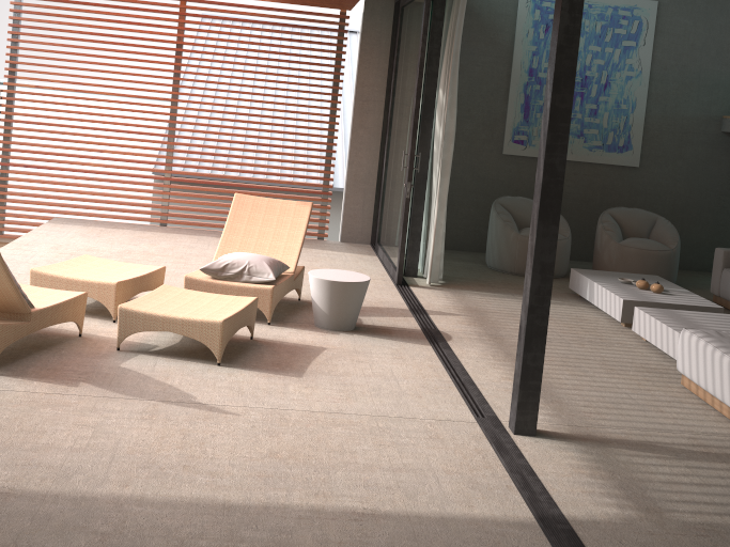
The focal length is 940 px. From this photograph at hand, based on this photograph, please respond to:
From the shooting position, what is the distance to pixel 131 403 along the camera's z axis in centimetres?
518

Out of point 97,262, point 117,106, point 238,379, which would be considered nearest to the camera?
point 238,379

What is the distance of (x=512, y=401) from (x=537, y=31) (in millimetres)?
6986

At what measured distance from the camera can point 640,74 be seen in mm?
11385

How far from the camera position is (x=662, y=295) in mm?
8534

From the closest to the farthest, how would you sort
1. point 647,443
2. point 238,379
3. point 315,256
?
point 647,443
point 238,379
point 315,256

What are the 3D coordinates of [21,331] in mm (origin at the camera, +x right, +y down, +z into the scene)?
(-2007, 334, 5616)

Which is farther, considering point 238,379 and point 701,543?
point 238,379

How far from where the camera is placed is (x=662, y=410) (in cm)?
597

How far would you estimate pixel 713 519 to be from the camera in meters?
4.42

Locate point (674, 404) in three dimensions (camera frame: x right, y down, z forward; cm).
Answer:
(196, 81, 613)

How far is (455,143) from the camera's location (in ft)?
37.3

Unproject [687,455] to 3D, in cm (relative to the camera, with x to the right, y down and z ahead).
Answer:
(172, 96, 522)

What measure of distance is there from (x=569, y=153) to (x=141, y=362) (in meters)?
7.09

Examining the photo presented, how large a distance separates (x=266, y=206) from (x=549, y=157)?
357cm

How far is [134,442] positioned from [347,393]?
1.47m

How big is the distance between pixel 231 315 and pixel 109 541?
2503 millimetres

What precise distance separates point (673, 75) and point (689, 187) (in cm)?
141

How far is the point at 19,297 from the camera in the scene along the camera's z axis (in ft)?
18.2

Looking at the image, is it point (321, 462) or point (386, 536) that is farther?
point (321, 462)

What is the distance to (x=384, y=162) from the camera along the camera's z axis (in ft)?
35.4

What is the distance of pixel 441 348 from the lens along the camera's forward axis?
691 cm
